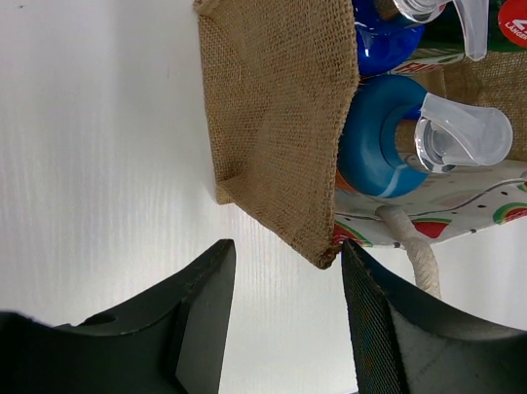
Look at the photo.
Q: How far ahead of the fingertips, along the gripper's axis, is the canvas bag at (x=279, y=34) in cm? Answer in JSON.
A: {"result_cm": 9.1}
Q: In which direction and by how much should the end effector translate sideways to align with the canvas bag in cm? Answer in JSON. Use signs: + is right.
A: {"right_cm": -0.4}
